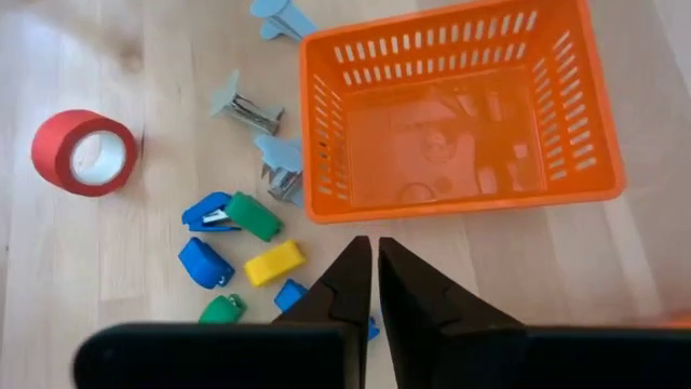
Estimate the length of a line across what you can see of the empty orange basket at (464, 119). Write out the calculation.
True size ≈ 15.2 cm
Opposite edges: (301, 121), (607, 94)
Apparent size = √((607 − 301)² + (121 − 94)²) = 307 px
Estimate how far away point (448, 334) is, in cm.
5.5
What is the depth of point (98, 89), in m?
0.31
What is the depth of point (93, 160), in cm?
29.7
